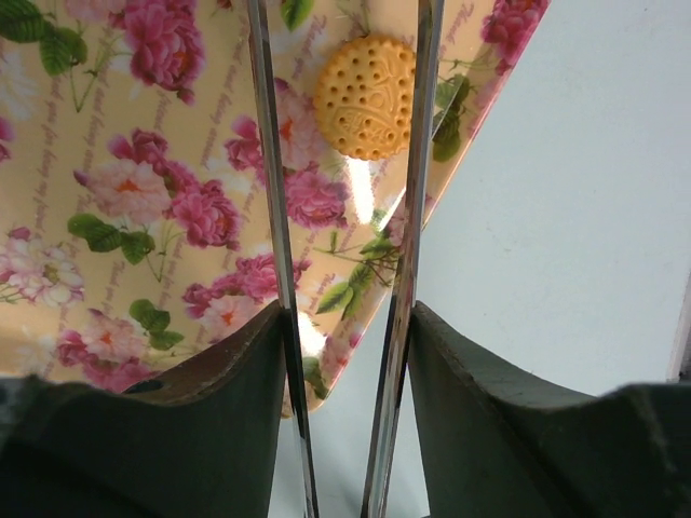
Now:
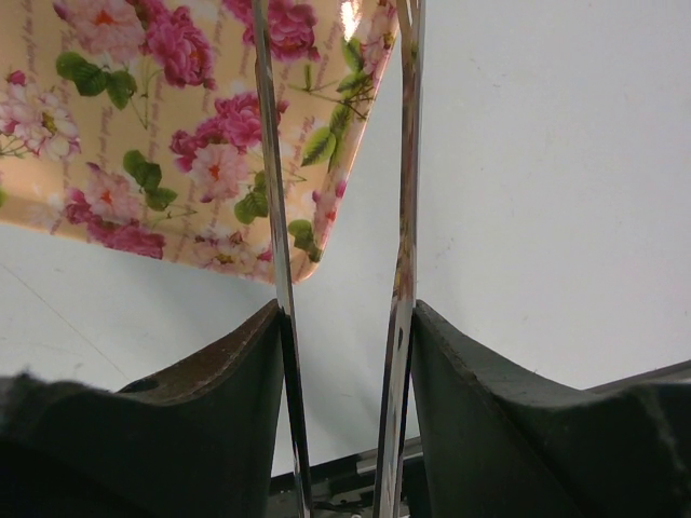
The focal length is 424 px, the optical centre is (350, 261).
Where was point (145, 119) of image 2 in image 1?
[159, 273]
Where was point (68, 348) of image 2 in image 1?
hidden
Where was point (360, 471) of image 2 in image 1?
out of view
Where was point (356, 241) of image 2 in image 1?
[360, 372]
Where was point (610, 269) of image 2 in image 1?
[585, 388]
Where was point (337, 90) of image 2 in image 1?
[360, 252]
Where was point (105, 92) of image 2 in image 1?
[119, 249]
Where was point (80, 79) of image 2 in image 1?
[93, 237]
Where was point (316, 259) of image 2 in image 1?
[323, 396]
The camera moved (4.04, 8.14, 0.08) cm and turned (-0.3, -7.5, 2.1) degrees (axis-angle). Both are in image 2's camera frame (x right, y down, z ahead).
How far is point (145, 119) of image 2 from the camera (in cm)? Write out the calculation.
Same point in image 1: (159, 273)
Lens distortion: small
Corrected for the turn = (159, 273) rotated by (0.3, 7.5, -2.1) degrees = (223, 276)
Shift in y = 276 − 119 = 157 px
Pixels from centre = 276 − 261 = 15 px
Depth = (focal length × move down − pixels from centre × move ahead) / shift = (424 × 8.14 − 15 × 0.08) / 157 = (3451.36 − 1.2) / 157 = 3450.16 / 157 = 22.0 cm
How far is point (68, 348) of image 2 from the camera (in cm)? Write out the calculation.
Same point in image 1: hidden, so can't triangulate
Depth ≈ 30.2 cm
